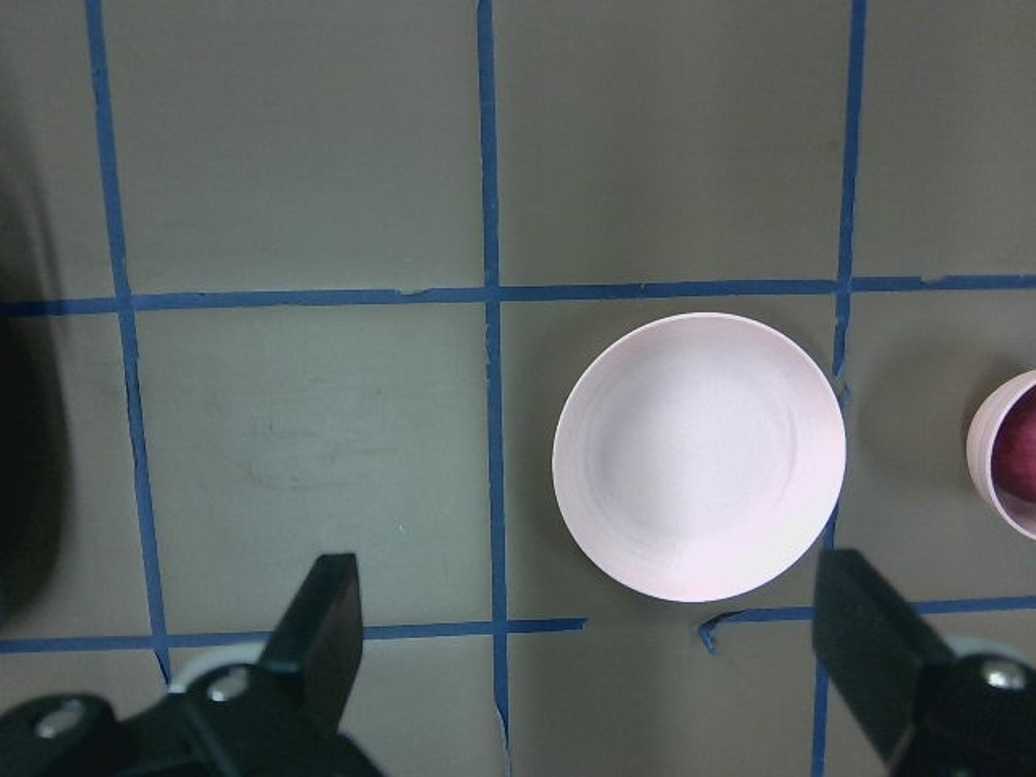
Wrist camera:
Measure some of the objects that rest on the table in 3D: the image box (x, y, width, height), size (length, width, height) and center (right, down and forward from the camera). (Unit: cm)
- white plate: [552, 312, 293, 290], [19.1, 19.0, 2.4], [12.1, 4.6, 51.4] cm

